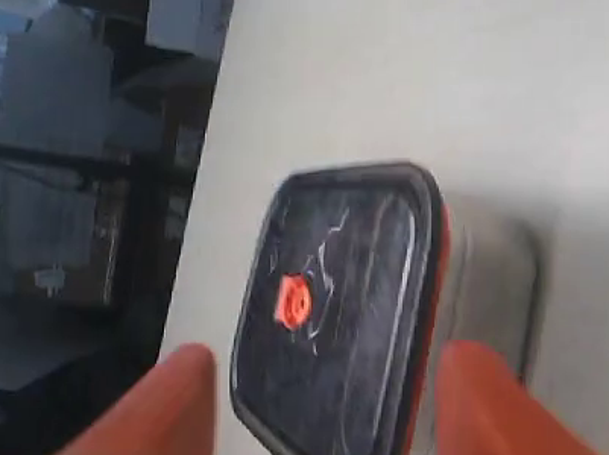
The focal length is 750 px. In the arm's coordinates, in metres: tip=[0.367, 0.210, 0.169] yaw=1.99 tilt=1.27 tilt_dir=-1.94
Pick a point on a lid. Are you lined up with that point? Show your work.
Lid: pixel (353, 244)
Where the gripper would land if it went straight down: right of the picture
Offset right in the picture ~ -0.204 m
Offset up in the picture ~ 0.103 m
Picture right, in the arm's axes = (cos(yaw), sin(yaw)) = (cos(1.99), sin(1.99)) = (-0.407, 0.913)
Picture up, in the arm's axes = (-sin(yaw), cos(yaw)) = (-0.913, -0.407)
Move = offset right * picture right + offset up * picture up = -0.204 * (-0.407, 0.913) + 0.103 * (-0.913, -0.407) = (-0.011, -0.228) m
New position = tip + move = (0.367, 0.210) + (-0.011, -0.228) = (0.356, -0.018) m
Distance to move = sqrt((-0.011)**2 + (-0.228)**2) = 0.228 m
Lined up (within 0.02 m)? 0.228 >= 0.02, so no
